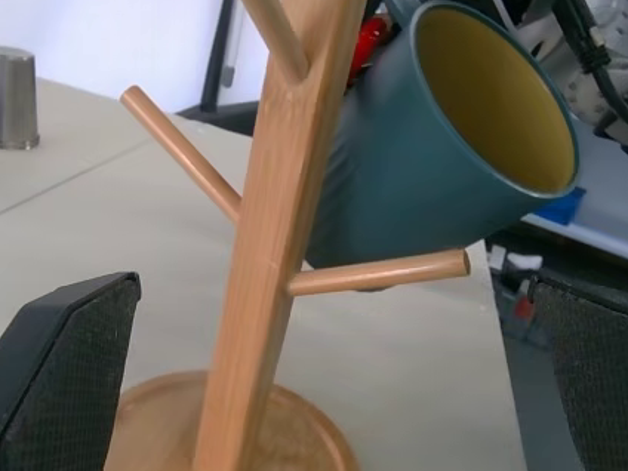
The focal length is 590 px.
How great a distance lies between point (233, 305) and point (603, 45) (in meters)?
0.226

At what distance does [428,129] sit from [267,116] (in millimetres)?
51

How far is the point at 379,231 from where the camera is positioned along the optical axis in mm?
221

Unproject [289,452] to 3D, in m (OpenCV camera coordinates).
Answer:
(-0.012, 0.103, 0.275)

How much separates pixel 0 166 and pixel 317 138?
0.433 m

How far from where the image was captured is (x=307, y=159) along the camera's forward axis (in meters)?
0.186

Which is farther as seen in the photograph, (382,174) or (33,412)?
(382,174)

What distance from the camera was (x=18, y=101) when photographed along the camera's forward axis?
1.790 ft

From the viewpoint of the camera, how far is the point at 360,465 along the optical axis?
29.4 cm

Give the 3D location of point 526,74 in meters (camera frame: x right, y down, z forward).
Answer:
(0.083, -0.063, 0.234)

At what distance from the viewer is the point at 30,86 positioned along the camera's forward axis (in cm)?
55.0

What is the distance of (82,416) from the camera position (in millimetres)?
75

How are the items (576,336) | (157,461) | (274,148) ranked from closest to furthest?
(576,336) < (274,148) < (157,461)

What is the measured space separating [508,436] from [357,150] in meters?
0.225

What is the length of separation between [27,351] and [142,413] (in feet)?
0.736

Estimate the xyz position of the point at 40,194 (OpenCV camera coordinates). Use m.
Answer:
(-0.228, -0.034, 0.477)

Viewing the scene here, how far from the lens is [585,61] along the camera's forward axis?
297mm

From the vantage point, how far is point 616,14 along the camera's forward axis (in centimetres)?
33.4

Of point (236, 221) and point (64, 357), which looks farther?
point (236, 221)

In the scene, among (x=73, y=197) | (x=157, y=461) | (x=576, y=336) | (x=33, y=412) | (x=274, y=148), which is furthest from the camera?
(x=73, y=197)

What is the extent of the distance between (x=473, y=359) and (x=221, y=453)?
0.229m

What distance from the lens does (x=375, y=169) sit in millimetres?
207
